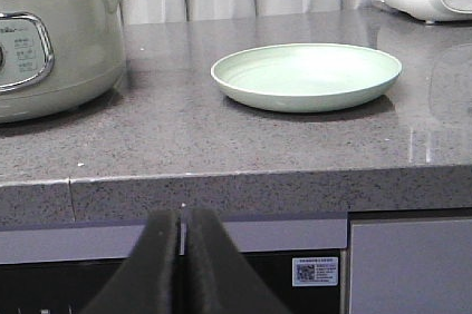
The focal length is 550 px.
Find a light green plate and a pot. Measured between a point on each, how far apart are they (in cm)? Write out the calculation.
Light green plate: at (297, 77), depth ≈ 63.0 cm
Pot: at (21, 55), depth ≈ 52.1 cm
Gap in the image plane ≈ 28.1 cm
Depth gap = 63.0 − 52.1 = 10.9 cm
Distance = √(gap in the image plane² + depth gap²) = √(28.1² + 10.9²) = 30.1 cm
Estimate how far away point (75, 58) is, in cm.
55.6
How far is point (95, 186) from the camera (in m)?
0.46
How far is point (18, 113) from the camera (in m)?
0.55
